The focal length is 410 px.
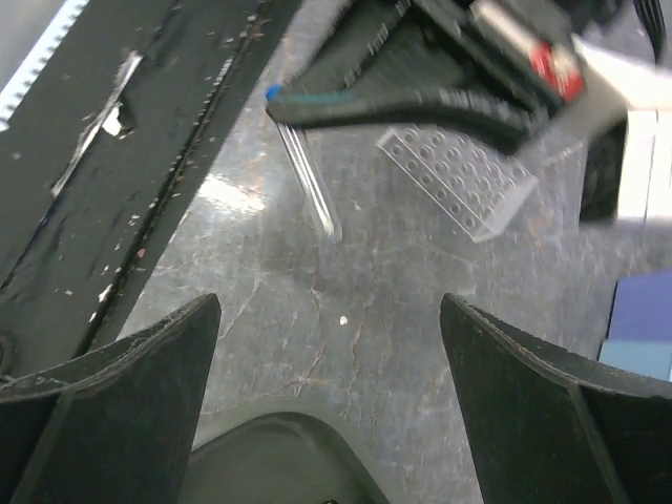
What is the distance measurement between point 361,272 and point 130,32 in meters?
0.270

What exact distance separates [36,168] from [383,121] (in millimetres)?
252

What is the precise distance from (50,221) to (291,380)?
20.9cm

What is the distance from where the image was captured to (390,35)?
0.184 meters

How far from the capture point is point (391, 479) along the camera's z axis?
0.325 meters

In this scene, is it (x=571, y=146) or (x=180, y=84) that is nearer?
(x=180, y=84)

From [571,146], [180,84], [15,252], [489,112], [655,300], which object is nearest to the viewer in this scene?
[489,112]

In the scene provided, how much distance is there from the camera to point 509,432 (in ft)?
0.308

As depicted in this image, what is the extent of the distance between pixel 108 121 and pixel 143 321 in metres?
0.155

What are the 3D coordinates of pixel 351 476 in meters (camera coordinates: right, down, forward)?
(0.013, 0.164, 0.300)

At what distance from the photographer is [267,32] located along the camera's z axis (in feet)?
1.211

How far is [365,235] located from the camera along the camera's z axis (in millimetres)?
357

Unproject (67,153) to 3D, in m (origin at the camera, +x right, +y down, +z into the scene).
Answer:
(-0.194, -0.072, 0.296)

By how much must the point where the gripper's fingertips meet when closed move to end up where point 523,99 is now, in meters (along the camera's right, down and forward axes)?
(0.075, -0.080, 0.008)

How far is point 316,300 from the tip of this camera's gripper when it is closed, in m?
0.186

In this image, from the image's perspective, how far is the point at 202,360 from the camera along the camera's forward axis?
134 millimetres

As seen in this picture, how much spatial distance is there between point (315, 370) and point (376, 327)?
62 mm

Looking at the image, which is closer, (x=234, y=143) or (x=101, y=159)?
(x=101, y=159)

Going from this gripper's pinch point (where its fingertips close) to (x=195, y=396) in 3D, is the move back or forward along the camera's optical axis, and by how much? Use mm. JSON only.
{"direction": "back", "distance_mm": 23}

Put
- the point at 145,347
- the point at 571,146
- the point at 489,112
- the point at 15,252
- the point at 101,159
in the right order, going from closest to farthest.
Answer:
the point at 145,347, the point at 489,112, the point at 15,252, the point at 101,159, the point at 571,146

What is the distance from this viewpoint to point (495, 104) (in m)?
0.164

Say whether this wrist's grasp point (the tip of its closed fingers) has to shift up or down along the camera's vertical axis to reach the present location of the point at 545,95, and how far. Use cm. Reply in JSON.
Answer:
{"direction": "up", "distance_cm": 7.9}

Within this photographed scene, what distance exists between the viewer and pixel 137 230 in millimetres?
305

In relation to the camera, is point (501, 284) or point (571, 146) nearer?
point (501, 284)

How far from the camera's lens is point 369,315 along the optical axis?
0.344m

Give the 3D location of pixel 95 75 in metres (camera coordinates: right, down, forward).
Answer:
(-0.183, -0.136, 0.311)

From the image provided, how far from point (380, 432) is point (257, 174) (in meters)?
0.232
